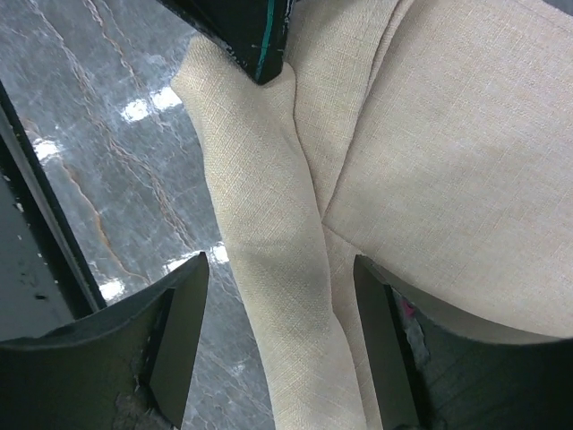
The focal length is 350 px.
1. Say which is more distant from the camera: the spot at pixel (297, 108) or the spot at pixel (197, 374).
the spot at pixel (197, 374)
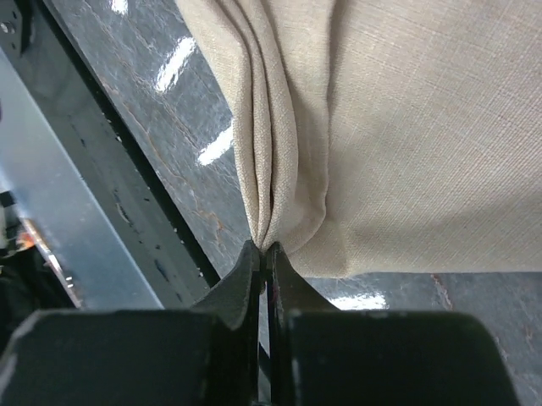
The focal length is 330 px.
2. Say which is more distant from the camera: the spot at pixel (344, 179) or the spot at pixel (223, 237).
the spot at pixel (223, 237)
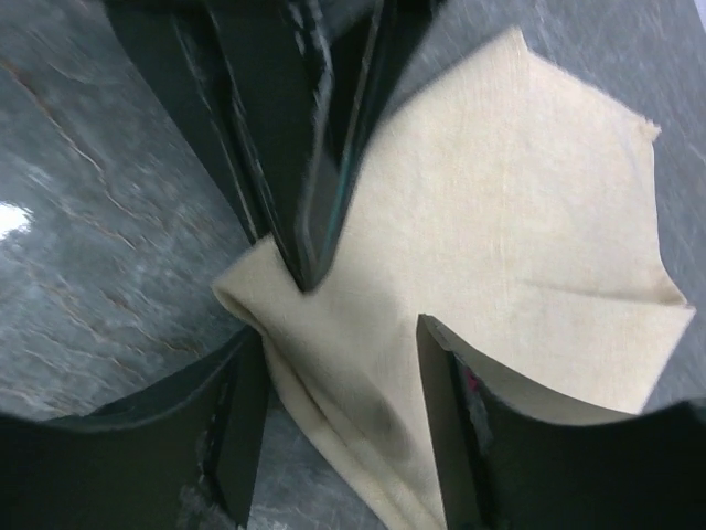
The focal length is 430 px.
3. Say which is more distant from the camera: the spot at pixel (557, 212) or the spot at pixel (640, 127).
the spot at pixel (640, 127)
